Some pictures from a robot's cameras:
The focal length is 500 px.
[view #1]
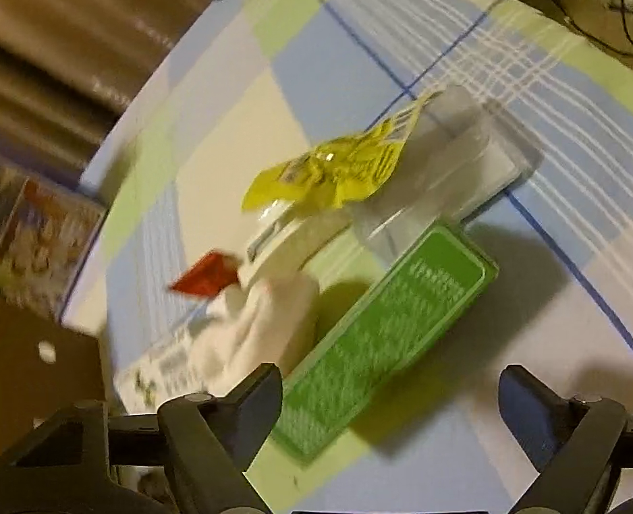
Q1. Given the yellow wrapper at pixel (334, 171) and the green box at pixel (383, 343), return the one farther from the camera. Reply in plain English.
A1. Of the two, the yellow wrapper at pixel (334, 171) and the green box at pixel (383, 343), the farther is the yellow wrapper.

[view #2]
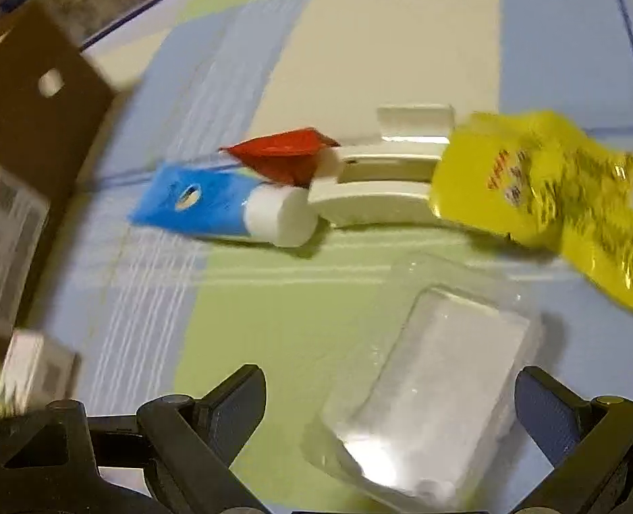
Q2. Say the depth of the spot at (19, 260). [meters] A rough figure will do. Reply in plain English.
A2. In this image, the depth of the spot at (19, 260) is roughly 0.30 m.

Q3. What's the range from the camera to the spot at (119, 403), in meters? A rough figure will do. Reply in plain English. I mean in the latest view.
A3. The range from the camera to the spot at (119, 403) is 0.24 m.

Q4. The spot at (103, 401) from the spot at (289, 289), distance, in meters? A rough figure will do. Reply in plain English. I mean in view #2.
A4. The distance separating the spot at (103, 401) and the spot at (289, 289) is roughly 0.12 m.

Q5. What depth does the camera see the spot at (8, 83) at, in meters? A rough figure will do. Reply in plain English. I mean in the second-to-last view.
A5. The spot at (8, 83) is at a depth of 1.29 m.

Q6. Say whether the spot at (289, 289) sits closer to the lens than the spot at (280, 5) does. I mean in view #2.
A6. yes

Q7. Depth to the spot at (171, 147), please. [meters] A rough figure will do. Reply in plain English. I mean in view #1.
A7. Measured from the camera, the spot at (171, 147) is 0.51 m away.

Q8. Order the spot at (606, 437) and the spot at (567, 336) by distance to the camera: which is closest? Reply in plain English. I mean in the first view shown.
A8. Of the spot at (606, 437) and the spot at (567, 336), the shallower in depth is the spot at (606, 437).

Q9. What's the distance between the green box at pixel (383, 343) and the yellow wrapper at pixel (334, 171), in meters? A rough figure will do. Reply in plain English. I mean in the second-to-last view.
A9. The green box at pixel (383, 343) and the yellow wrapper at pixel (334, 171) sit about 0.10 m from each other.

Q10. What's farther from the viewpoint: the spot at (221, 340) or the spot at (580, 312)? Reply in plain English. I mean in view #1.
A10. Checking the spot at (221, 340) against the spot at (580, 312), the farther from the camera turns out to be the spot at (221, 340).

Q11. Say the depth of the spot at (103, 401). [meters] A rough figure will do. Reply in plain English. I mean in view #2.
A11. The spot at (103, 401) is at a depth of 0.25 m.

